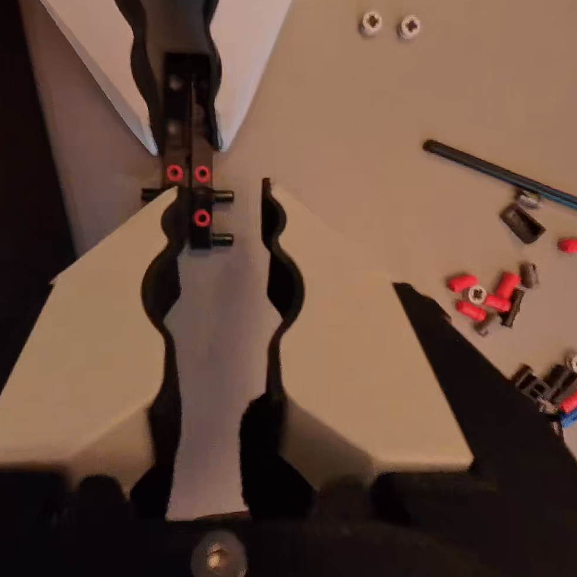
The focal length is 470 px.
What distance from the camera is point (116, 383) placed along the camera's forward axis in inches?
2.84

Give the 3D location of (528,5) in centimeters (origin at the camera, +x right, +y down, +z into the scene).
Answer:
(9.4, -11.4, 18.9)

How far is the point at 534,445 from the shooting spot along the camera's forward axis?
74mm

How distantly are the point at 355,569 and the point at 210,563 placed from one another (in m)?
0.015

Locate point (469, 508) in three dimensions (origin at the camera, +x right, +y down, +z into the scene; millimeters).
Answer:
(21, 26, 65)

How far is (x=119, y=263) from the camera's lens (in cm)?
9.4

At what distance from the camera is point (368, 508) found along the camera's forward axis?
63 mm

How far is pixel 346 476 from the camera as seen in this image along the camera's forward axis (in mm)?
72

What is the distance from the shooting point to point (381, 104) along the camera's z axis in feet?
0.601

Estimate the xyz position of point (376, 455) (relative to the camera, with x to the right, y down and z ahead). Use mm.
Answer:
(11, 22, 69)

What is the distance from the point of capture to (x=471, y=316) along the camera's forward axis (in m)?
0.201

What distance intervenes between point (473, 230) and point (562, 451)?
0.458ft

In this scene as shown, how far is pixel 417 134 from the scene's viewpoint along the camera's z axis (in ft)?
0.618

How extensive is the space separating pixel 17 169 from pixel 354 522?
14.6 centimetres

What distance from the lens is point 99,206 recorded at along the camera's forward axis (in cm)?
16.6
